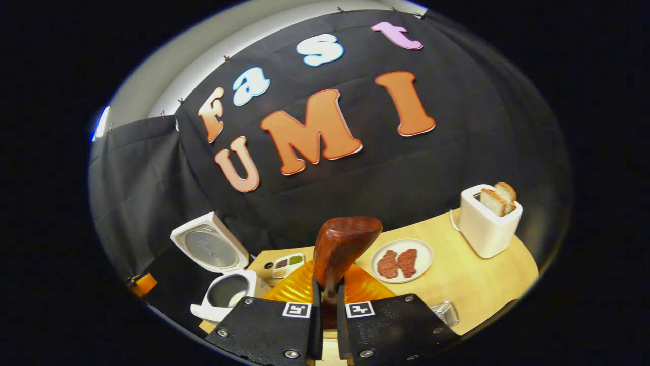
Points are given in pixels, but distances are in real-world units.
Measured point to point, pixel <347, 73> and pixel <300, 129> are 0.347 m apart.
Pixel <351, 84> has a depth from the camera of 0.536 m.
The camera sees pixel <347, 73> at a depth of 0.520 m.
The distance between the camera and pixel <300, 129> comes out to 0.641 m.
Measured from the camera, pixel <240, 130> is 0.708 m away.
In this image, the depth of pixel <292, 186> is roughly 0.772 m.
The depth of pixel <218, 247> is 0.401 m.
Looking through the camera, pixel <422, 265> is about 0.378 m away.
